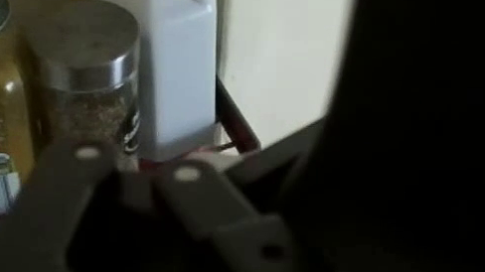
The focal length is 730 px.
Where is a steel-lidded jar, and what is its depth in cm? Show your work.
Location: (81, 40)
Edge pixels: (39, 86), (137, 83)
Size in the image = √((137 − 39)² + (86 − 83)²) = 98 px
Real size ≈ 3.8 cm
Depth = focal length × real size / size in the image = 730 × 3.8 / 98 = 28.3 cm
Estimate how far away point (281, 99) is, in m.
0.428
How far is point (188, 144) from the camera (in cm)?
35.5
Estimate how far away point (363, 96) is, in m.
0.089
